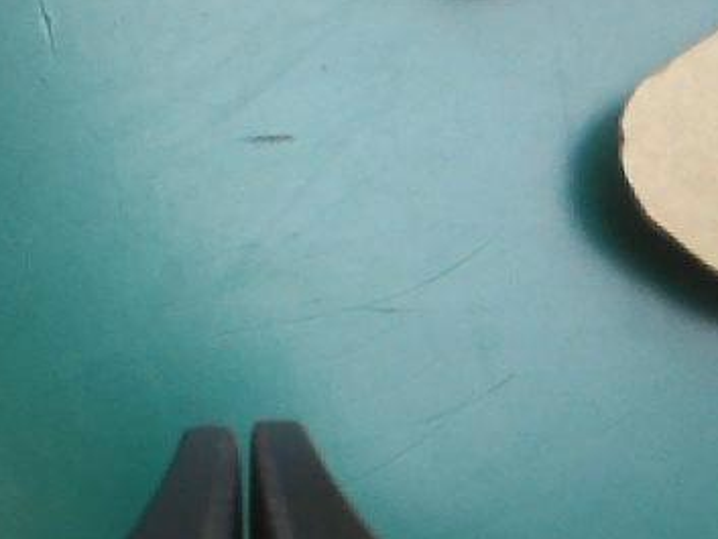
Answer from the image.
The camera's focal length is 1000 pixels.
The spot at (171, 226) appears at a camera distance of 194 mm.
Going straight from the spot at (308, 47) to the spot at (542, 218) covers 57 mm.
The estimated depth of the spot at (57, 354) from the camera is 188 mm.
